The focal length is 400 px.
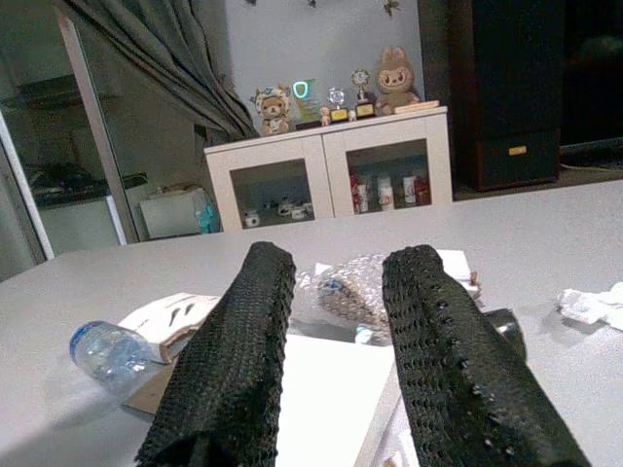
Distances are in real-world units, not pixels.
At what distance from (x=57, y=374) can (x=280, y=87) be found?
1.171 meters

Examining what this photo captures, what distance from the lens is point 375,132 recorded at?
1165 millimetres

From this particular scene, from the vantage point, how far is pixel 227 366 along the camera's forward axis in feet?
0.199

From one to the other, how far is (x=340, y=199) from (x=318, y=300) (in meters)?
0.892

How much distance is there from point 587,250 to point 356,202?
821mm

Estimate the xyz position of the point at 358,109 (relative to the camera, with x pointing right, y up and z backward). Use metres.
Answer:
(0.165, 0.431, -1.395)

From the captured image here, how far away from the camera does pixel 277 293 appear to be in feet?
0.260

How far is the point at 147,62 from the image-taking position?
140.5cm

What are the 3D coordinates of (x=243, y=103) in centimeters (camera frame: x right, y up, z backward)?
(-26.1, 48.9, -150.8)

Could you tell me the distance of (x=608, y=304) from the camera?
1.137 feet

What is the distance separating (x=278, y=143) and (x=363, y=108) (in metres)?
0.386

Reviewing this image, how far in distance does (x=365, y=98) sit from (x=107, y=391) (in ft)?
4.171

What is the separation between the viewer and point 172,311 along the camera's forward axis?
44.0 centimetres

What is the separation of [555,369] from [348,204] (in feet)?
3.149

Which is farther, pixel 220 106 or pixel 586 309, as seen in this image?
pixel 220 106

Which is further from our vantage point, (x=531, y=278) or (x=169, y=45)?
(x=169, y=45)

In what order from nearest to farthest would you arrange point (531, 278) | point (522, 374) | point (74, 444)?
point (522, 374), point (74, 444), point (531, 278)

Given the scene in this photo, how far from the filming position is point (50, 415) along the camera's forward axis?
341 millimetres

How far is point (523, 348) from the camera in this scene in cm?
31.5

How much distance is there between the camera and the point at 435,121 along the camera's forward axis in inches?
45.07

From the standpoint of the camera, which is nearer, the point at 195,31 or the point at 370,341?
the point at 370,341

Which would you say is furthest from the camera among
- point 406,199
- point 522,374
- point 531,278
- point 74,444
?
point 406,199

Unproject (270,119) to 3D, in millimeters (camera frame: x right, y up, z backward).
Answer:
(-149, 399, -1402)
